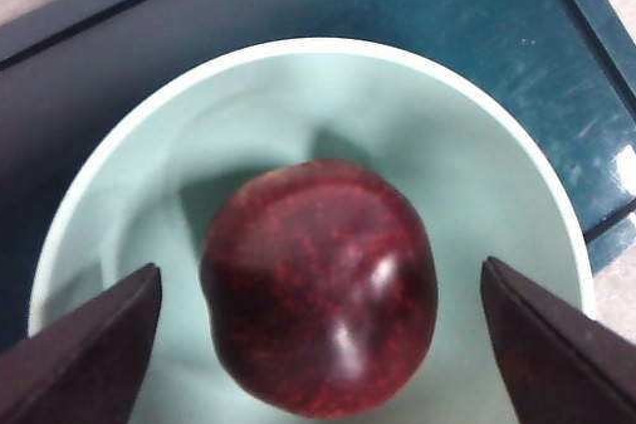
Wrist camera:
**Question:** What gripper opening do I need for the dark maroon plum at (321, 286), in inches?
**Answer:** 2.0 in or so.

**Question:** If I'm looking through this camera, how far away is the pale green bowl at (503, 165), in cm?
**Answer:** 15.3 cm.

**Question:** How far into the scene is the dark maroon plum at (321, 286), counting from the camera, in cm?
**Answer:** Roughly 11.5 cm.

